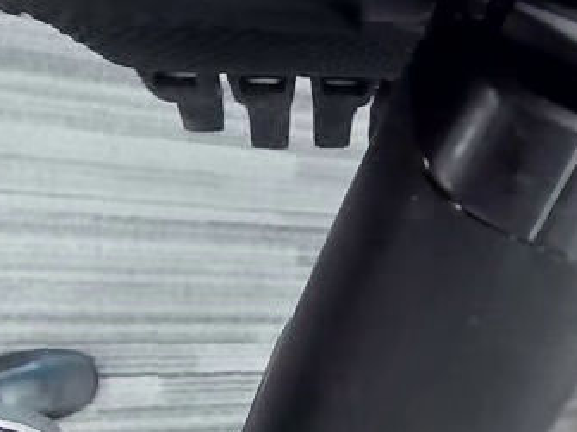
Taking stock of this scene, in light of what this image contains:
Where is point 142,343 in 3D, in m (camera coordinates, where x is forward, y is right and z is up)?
(0.565, -0.153, -0.135)

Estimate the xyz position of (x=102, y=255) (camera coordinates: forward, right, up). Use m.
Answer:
(0.567, -0.194, -0.042)

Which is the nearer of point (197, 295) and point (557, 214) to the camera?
point (557, 214)

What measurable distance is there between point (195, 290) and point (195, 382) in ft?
0.326

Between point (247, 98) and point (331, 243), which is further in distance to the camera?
point (247, 98)

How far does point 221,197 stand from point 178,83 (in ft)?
1.632

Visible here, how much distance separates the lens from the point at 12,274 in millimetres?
549

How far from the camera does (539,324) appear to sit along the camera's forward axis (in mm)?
48

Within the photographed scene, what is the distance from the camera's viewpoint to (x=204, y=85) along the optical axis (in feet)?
0.350

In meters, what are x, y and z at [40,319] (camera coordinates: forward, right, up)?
(0.549, -0.247, -0.104)

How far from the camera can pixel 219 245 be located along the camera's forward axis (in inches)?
23.30

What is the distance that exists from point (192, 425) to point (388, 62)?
55.8 centimetres

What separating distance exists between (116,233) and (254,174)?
0.161m

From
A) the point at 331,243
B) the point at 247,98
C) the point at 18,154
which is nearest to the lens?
the point at 331,243

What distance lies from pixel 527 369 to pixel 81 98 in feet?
1.976

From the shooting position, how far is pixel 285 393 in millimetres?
64

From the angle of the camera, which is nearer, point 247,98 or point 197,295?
point 247,98

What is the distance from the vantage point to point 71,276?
559 millimetres

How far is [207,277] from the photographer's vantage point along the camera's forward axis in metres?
0.585

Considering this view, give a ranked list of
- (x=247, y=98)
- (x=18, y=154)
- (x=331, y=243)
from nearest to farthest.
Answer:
(x=331, y=243) → (x=247, y=98) → (x=18, y=154)

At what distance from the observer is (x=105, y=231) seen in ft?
1.871

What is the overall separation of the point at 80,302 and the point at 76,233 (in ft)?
0.234

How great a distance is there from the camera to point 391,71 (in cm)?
8.4
